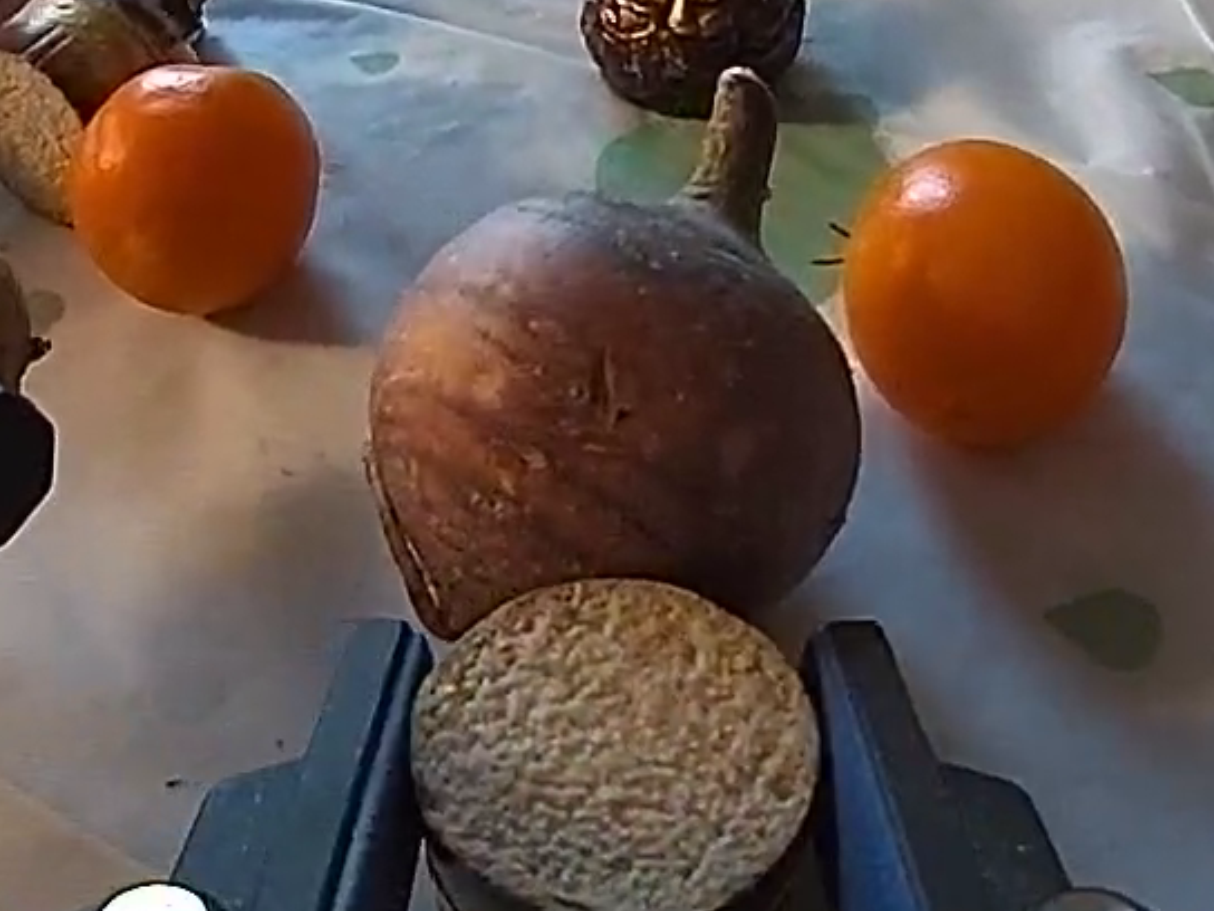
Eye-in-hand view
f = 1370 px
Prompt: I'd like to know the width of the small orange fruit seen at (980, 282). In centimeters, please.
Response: It measures about 3.6 centimeters.

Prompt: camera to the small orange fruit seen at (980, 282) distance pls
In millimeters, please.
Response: Somewhere near 152 millimeters.

